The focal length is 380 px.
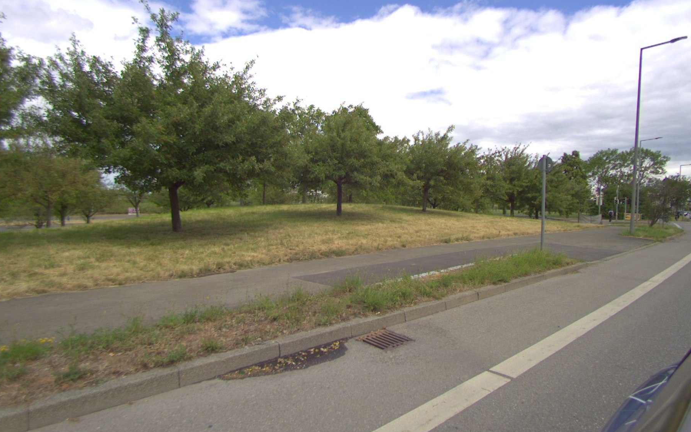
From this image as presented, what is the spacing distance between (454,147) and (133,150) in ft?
56.2

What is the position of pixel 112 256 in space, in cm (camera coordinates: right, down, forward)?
(-506, 86, 817)

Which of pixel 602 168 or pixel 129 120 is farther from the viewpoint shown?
pixel 602 168

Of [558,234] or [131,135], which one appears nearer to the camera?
[131,135]

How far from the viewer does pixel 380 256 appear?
1051 cm

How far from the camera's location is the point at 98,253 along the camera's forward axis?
8.18 meters

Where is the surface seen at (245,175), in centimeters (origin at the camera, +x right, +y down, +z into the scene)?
(-330, -129, 1245)

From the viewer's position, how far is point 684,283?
816cm

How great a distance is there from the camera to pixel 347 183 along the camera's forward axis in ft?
68.2

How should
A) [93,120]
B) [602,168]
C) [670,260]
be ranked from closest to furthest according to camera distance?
[93,120] < [670,260] < [602,168]

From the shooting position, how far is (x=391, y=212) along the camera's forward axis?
2188 cm

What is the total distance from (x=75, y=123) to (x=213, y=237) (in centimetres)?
473

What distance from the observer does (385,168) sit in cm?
1668

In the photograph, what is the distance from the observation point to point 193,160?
10355mm

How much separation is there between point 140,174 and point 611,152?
275ft

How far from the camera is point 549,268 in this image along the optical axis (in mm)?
9009

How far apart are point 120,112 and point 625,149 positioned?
84513 mm

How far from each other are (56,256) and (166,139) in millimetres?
3372

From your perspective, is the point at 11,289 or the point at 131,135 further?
the point at 131,135

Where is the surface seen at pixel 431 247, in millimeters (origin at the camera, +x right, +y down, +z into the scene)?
(2832, 993, 12670)

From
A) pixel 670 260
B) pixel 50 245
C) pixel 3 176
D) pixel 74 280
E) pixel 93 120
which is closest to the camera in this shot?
pixel 74 280

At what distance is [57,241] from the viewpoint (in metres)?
10.2

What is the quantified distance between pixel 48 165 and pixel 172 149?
13.6 meters
